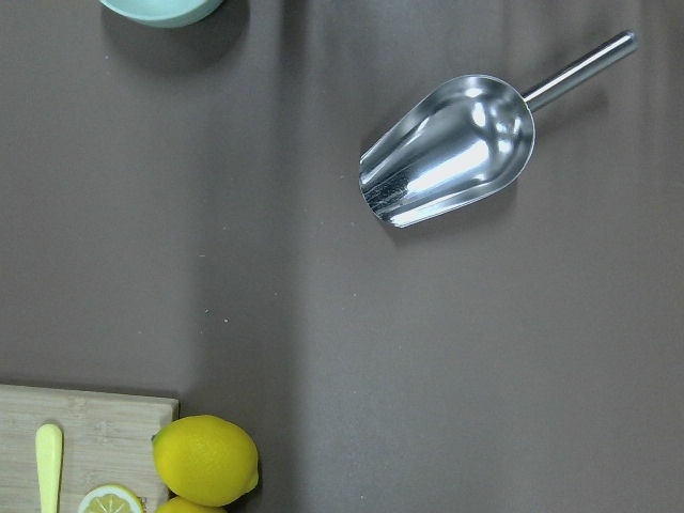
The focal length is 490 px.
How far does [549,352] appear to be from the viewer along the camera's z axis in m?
0.432

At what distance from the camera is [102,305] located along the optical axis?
0.449 m

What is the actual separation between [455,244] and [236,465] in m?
0.260

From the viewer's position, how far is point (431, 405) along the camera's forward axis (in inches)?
17.19

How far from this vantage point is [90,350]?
450mm

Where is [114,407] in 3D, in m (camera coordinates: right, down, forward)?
(-0.200, 0.134, 0.432)

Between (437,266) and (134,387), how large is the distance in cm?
29.4

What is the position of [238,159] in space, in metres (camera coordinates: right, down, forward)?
(-0.094, -0.085, 0.443)

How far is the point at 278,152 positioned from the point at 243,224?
0.072 meters

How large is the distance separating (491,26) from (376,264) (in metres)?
0.232

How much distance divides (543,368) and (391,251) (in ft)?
0.548

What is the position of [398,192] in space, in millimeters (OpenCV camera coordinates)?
(46, -53, 418)

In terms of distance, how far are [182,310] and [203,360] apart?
0.161 feet

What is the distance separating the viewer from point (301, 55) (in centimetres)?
44.0

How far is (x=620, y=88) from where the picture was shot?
0.428m

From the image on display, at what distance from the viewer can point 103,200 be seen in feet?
1.472

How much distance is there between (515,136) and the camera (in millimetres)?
396

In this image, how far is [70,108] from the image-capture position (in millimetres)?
450
